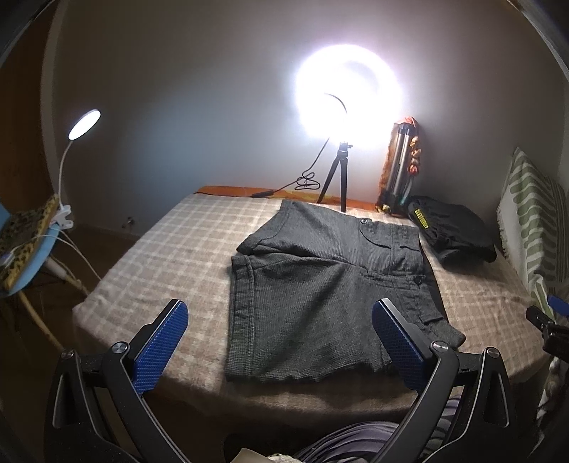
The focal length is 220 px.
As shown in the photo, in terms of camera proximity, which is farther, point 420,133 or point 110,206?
point 110,206

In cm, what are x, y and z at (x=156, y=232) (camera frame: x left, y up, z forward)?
(31.0, 2.2, 47.4)

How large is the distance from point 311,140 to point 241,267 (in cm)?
42.5

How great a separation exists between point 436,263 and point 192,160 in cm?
81.3

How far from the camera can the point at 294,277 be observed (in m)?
0.373

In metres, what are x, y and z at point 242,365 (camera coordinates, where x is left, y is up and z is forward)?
(0.049, -0.161, 0.241)

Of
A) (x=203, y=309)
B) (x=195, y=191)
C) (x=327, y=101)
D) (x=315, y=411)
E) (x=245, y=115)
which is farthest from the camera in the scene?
(x=195, y=191)

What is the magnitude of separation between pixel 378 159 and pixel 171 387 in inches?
29.89

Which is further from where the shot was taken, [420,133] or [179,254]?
[420,133]

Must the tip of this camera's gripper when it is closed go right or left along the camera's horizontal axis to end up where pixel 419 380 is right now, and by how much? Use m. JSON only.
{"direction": "right", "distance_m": 0.051}

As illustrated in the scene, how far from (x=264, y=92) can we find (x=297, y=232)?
1.397 feet

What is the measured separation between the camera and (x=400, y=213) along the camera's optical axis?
604mm

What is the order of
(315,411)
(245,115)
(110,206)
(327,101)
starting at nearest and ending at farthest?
(315,411) < (327,101) < (245,115) < (110,206)

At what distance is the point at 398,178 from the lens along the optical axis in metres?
0.563

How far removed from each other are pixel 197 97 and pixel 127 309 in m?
0.641

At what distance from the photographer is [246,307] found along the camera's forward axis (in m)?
0.324

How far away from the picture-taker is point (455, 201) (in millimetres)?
592

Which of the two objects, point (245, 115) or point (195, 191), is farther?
point (195, 191)

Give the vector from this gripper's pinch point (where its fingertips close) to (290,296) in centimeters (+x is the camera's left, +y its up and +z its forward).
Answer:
(-1.6, -5.7, 21.4)

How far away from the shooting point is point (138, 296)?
31.5cm

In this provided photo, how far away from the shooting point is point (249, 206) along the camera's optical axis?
24.16 inches

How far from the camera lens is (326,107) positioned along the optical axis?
50.2 cm

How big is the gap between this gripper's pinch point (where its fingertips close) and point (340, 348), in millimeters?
180

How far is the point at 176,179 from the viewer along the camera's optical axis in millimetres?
745

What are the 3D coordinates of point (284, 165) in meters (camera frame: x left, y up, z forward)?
(-0.011, 0.235, 0.644)

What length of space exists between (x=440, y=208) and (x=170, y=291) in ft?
2.420

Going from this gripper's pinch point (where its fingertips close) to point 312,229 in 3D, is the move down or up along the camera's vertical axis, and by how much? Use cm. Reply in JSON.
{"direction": "up", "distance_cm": 6.0}
